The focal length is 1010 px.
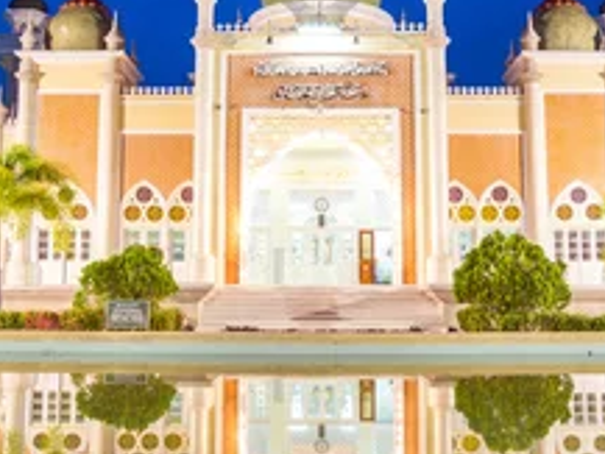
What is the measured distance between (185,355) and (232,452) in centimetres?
916

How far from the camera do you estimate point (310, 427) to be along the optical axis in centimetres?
901

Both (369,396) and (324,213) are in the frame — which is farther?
(324,213)

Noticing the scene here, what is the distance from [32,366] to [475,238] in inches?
621

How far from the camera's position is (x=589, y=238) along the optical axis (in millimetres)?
28620

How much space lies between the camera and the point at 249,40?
28.3 m

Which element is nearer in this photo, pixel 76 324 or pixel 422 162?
pixel 76 324

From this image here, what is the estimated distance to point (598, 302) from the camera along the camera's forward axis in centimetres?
2659

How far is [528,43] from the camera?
95.3 feet

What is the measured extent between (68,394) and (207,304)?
13.2m

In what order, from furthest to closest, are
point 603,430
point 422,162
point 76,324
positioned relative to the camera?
1. point 422,162
2. point 76,324
3. point 603,430

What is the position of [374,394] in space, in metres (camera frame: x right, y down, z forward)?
(0.83, 1.87, 11.61)

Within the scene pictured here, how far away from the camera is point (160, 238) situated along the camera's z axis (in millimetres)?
29468

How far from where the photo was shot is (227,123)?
28087mm

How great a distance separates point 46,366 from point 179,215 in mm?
13506

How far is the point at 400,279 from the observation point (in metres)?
27.4

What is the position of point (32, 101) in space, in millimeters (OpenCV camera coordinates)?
(-7863, -3681, 29548)

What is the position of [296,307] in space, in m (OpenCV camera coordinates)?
(-0.12, 1.95, 25.02)

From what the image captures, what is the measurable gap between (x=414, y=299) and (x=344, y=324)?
251 cm

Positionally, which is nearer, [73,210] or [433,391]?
[433,391]

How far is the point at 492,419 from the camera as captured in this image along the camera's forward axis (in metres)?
9.44

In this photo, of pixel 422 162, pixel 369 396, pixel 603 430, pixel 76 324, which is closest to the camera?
pixel 603 430

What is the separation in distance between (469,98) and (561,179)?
3531 millimetres
